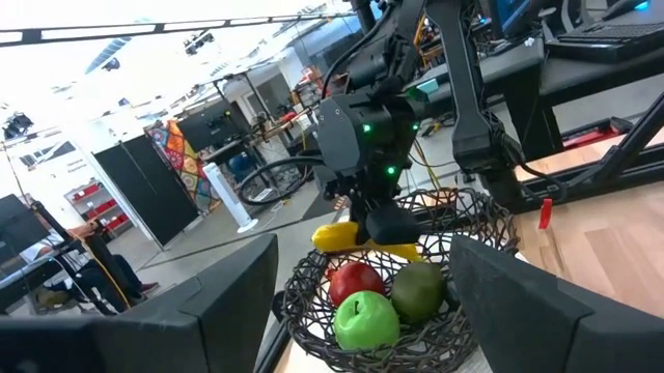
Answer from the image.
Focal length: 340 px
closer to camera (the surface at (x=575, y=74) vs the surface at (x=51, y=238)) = the surface at (x=575, y=74)
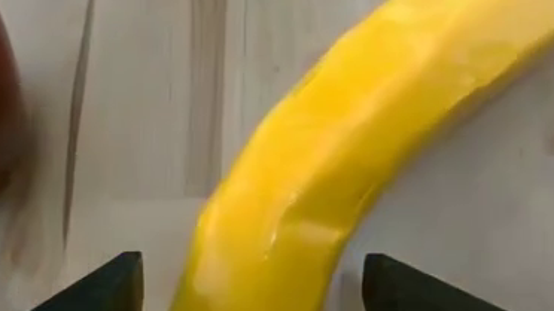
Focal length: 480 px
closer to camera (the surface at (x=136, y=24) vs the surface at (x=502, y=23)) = the surface at (x=502, y=23)
